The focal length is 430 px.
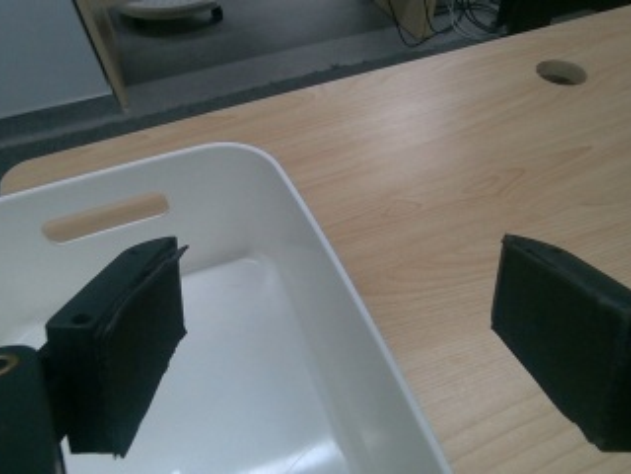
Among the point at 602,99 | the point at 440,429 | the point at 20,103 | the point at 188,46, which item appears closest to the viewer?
the point at 440,429

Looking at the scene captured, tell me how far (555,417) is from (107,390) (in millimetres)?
251

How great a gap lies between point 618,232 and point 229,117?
33.6cm

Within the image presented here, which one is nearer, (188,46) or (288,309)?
(288,309)

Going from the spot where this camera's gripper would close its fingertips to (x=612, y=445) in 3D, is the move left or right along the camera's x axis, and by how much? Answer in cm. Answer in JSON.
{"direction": "right", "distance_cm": 4.3}

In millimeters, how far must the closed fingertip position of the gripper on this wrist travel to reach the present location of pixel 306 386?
157

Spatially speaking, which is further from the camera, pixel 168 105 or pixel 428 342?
pixel 168 105

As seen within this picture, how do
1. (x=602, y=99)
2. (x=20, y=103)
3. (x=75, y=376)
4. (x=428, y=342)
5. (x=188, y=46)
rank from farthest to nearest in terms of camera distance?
(x=188, y=46) → (x=20, y=103) → (x=602, y=99) → (x=428, y=342) → (x=75, y=376)

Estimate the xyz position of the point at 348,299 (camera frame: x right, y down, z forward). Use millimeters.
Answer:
(13, 26, 181)

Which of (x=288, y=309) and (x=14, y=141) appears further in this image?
(x=14, y=141)

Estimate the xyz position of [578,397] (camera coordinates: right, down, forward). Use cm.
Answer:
(4.5, 2.8, 7.5)

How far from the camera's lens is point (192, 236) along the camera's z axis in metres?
0.28

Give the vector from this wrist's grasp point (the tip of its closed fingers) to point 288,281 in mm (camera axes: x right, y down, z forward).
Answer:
(-22, 22, 167)

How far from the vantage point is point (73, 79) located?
4.248 ft

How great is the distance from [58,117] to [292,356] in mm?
1443

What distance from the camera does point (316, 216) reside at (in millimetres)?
331

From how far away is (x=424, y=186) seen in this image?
350 millimetres

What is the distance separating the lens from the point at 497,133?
392 mm

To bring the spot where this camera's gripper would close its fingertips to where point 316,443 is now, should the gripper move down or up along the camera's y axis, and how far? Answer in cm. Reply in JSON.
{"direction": "down", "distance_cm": 10.3}

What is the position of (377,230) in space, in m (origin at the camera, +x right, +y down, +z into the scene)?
(0.046, -0.005, 0.322)

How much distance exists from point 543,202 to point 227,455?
0.29 metres

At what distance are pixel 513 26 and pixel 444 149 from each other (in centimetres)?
132.0

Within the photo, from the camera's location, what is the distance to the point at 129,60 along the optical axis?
1.62 meters

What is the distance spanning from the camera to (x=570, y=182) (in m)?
0.35

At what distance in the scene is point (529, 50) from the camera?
0.48 metres

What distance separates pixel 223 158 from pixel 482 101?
291 millimetres

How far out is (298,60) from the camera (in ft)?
5.22
